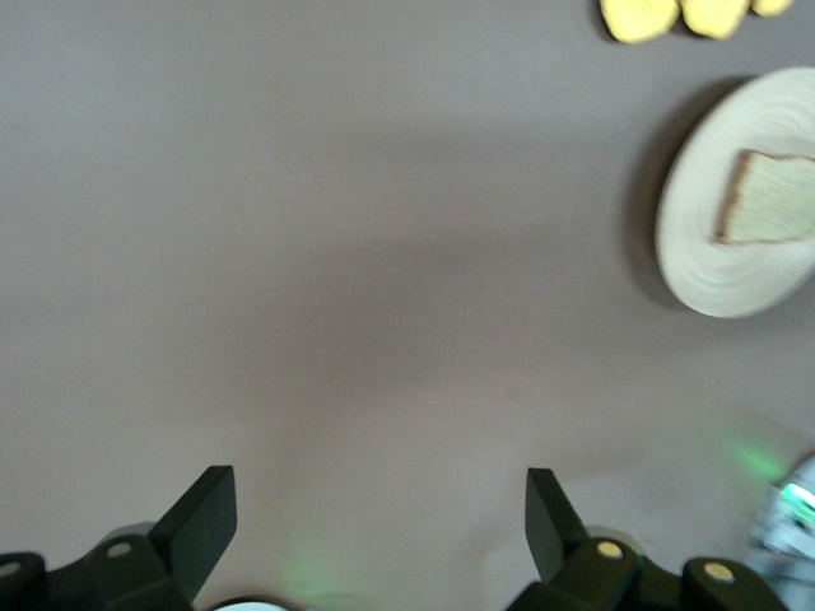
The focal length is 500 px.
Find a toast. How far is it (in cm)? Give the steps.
Pixel: (768, 196)
Endpoints: (765, 154), (765, 242)
Apparent size = 242 - 154 = 88 px
True size ≈ 11.3 cm
Distance from the camera = focal length · true size / apparent size = 500 · 11.3 / 88 = 64.2 cm
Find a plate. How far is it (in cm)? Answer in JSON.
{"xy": [712, 273], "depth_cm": 64.7}
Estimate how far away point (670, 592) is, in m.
0.098
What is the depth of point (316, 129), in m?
0.463
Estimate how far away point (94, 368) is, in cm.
48.6
